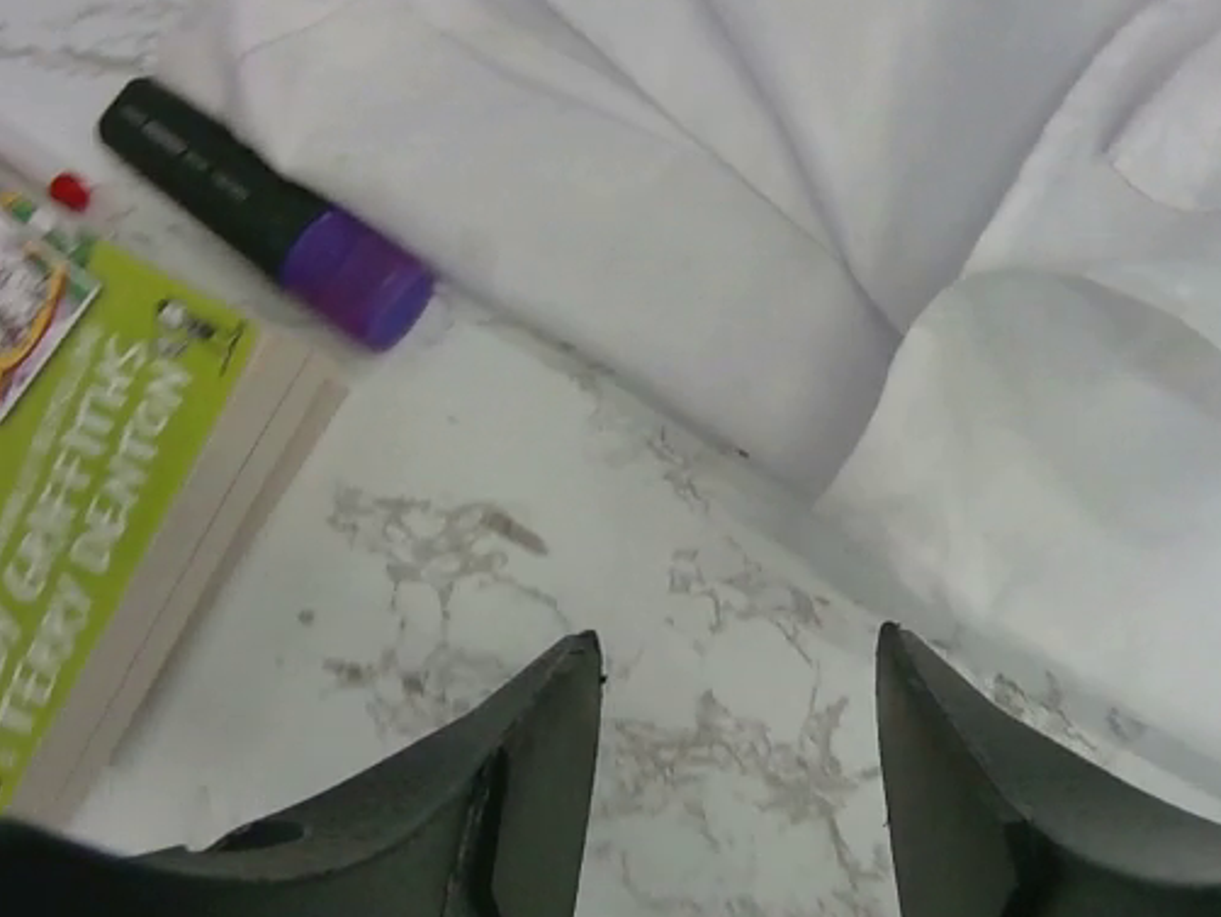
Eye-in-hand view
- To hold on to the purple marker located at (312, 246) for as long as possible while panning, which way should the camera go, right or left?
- Left.
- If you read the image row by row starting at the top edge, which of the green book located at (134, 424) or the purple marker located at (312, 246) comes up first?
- The purple marker.
